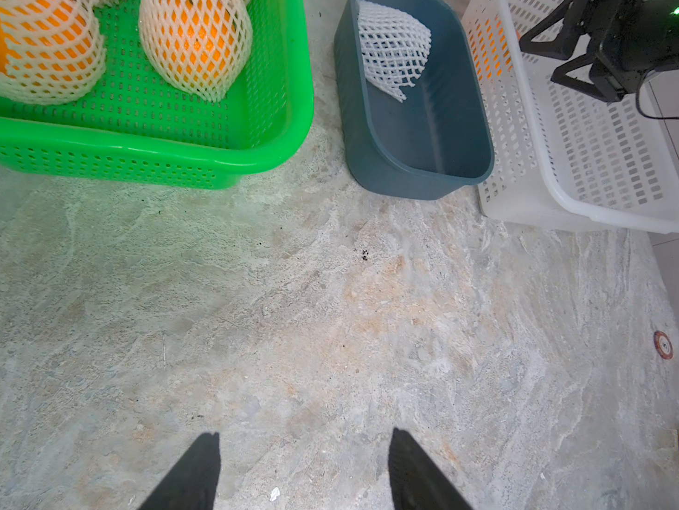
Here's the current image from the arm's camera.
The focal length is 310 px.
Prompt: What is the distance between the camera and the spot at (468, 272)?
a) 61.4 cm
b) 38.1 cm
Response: b

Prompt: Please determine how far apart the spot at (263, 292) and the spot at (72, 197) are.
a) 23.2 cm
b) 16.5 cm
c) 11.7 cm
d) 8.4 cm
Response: b

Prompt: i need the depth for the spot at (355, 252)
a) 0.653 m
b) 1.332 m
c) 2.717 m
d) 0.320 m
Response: d

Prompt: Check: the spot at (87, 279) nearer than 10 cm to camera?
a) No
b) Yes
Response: a

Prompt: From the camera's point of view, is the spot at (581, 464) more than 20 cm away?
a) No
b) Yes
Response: b

